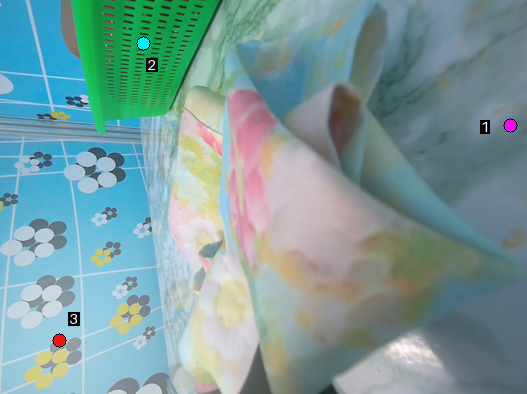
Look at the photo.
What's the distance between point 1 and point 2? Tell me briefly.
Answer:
Looks like 27.2 centimeters.
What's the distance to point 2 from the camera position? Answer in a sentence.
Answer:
I'd say 21.8 centimeters.
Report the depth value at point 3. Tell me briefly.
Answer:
59.9 centimeters, roughly.
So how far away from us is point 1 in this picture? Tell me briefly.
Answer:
Depth: 5.8 centimeters.
